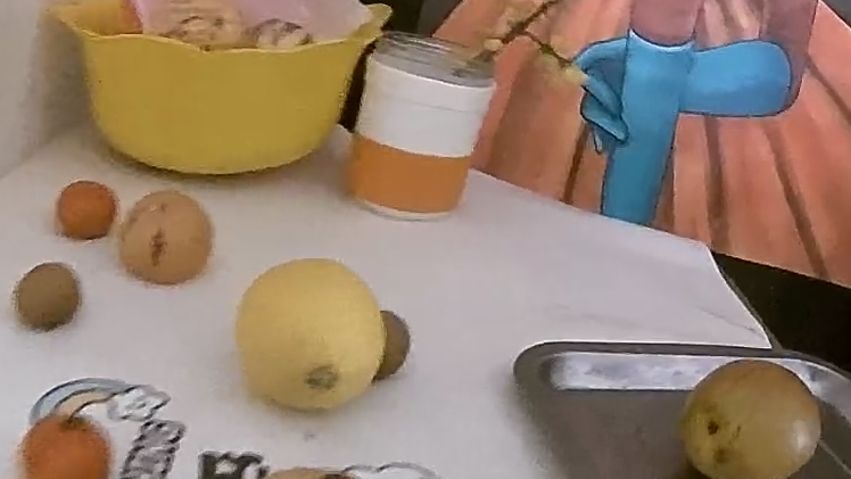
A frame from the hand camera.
To bring the white-and-orange cup horizontally closer to the small orange fruit at pixel (87, 208), is moving it rightward in the image the wrong way? Return JSON.
=> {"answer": "yes"}
Would the white-and-orange cup have to shift right in the image to move horizontally toward the small orange fruit at pixel (87, 208)? Return JSON.
=> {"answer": "no"}
If the yellow bowl at pixel (217, 112) had to be moved to sit on the centre marker, should it go right or left? Return JSON.
=> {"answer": "right"}
Suppose you trimmed away the right half of the picture. Would most of the yellow bowl at pixel (217, 112) remain? Return JSON.
=> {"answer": "yes"}
